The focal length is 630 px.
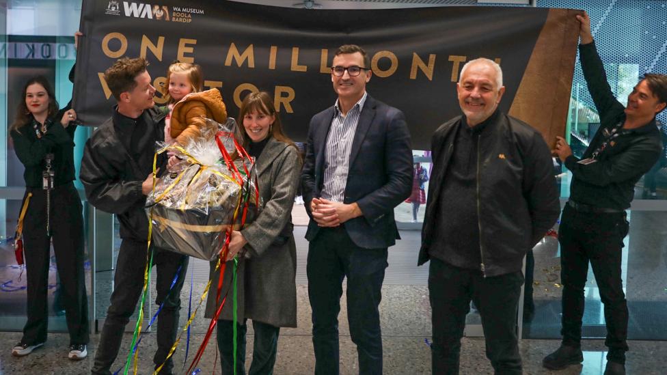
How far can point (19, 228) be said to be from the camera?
3633 mm

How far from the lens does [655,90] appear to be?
10.6 ft

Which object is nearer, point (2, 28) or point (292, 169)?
point (292, 169)

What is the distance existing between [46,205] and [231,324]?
1448mm

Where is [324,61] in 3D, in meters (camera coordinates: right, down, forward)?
(-0.05, -0.69, 3.46)

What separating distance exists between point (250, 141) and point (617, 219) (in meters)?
1.97

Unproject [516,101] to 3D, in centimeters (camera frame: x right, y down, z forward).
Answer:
(101, -47, 344)

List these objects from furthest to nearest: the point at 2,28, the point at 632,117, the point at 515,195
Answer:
the point at 2,28 → the point at 632,117 → the point at 515,195

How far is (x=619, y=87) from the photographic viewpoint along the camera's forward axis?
13.0 ft

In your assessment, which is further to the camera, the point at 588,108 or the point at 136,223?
the point at 588,108

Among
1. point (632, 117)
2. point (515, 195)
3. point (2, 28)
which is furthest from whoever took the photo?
point (2, 28)

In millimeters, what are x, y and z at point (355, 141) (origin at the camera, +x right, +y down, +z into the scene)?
(98, -205, 2768)

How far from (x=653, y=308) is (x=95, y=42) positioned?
388 cm

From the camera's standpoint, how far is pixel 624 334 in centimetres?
342

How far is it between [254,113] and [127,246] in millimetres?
896

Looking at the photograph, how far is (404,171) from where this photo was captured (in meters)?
2.77

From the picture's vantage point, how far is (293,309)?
2.82m

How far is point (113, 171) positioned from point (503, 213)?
5.76ft

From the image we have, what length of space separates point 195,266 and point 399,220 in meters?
1.45

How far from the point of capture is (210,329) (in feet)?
8.64

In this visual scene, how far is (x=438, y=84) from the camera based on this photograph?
3.47 metres

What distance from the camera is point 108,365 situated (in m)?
2.98

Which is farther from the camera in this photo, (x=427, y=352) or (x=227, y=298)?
(x=427, y=352)
